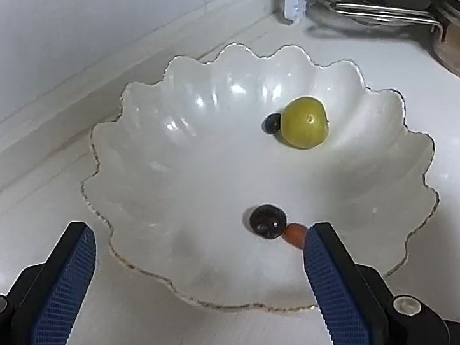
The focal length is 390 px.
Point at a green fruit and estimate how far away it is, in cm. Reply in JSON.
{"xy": [303, 122], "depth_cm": 34.9}
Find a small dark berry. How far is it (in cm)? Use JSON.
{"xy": [270, 124], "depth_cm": 38.9}
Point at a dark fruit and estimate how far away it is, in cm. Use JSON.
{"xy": [265, 222], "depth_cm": 29.4}
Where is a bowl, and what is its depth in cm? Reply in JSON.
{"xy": [255, 179], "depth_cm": 35.3}
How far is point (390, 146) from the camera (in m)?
0.322
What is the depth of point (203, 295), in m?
0.226
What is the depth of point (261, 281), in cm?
27.5
